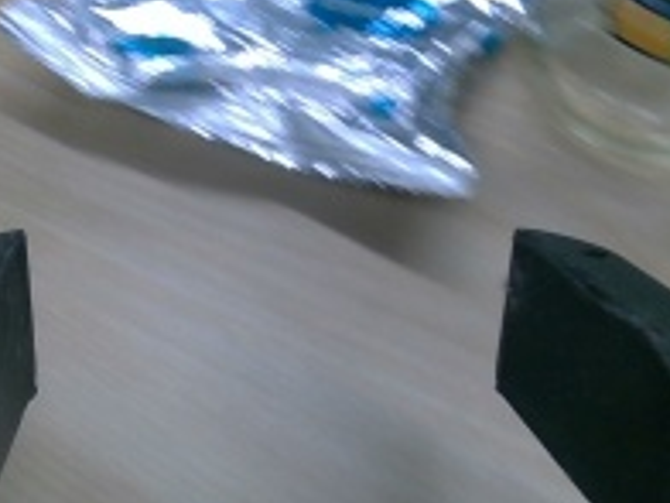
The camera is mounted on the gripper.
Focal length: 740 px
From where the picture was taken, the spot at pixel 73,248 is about 15 centimetres away.
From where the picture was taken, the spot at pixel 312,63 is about 18 centimetres away.
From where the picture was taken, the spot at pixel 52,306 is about 15 centimetres away.
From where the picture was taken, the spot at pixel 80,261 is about 15 centimetres away.
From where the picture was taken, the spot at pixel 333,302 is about 15 centimetres away.
